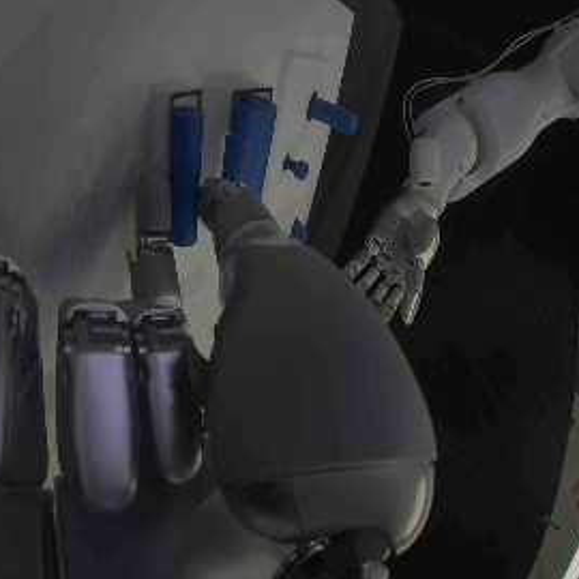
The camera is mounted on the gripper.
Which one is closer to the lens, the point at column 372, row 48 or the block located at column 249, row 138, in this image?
block located at column 249, row 138
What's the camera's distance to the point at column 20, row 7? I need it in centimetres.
4
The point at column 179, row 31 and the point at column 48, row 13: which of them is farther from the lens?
point at column 179, row 31
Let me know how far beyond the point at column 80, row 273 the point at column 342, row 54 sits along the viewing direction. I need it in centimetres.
18
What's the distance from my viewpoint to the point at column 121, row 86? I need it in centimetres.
9
